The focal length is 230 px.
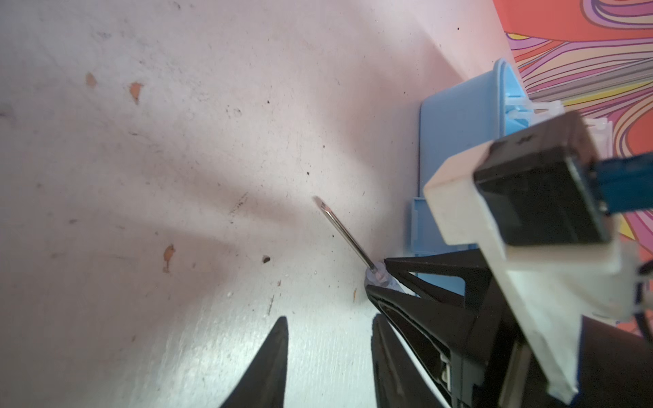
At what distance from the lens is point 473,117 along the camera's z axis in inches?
7.53

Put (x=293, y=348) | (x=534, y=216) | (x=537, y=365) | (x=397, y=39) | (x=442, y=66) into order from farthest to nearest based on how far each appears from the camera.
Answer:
1. (x=442, y=66)
2. (x=397, y=39)
3. (x=293, y=348)
4. (x=537, y=365)
5. (x=534, y=216)

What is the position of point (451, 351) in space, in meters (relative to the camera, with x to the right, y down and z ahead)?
(0.059, 0.068, 0.109)

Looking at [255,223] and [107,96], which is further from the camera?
[255,223]

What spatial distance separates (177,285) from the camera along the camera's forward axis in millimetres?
99

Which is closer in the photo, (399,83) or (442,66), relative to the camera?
(399,83)

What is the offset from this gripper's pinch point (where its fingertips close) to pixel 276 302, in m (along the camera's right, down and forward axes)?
(-0.029, 0.003, 0.035)

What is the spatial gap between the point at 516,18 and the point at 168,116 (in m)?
0.701

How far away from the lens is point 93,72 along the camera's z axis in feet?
0.272

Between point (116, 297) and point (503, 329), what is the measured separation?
0.534 ft

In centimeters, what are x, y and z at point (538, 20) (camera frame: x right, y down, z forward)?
(44.9, -36.1, 48.7)

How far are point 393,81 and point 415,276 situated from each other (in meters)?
0.160

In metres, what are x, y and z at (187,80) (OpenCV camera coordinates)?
(-0.063, -0.050, 0.102)

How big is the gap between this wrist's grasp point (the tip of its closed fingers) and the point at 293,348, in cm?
5.5

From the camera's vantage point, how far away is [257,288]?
0.122 metres

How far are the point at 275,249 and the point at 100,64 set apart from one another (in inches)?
3.97

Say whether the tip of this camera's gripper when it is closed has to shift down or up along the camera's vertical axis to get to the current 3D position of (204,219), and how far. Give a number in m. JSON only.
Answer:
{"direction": "up", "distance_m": 0.043}

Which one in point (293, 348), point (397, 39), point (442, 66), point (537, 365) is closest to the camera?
point (537, 365)

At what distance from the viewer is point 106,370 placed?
84 mm

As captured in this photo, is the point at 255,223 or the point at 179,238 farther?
the point at 255,223

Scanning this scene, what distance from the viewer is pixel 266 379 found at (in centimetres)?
6.2

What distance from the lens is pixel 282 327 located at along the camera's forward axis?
0.085 metres

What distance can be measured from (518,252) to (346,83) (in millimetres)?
143

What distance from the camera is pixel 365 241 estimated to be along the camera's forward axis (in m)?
0.179

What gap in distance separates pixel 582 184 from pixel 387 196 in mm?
139

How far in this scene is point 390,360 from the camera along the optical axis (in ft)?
0.228

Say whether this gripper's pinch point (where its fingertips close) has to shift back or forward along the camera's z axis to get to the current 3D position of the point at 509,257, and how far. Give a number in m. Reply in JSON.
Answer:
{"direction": "back", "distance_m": 0.017}
